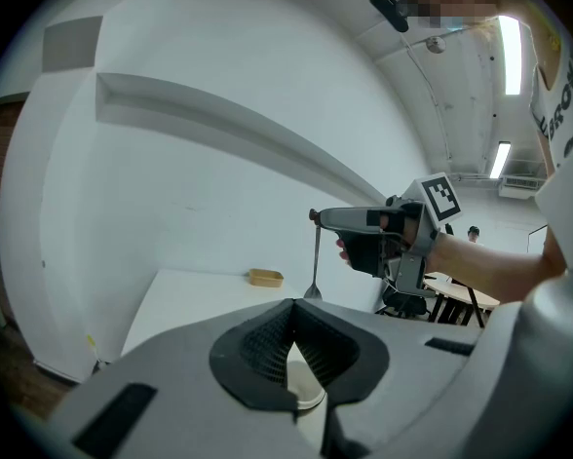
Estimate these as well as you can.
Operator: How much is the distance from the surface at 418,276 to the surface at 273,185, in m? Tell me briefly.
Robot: Around 0.75m.
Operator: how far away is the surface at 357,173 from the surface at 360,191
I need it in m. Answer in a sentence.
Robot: They're about 0.34m apart.
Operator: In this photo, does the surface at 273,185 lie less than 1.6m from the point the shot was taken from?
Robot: Yes
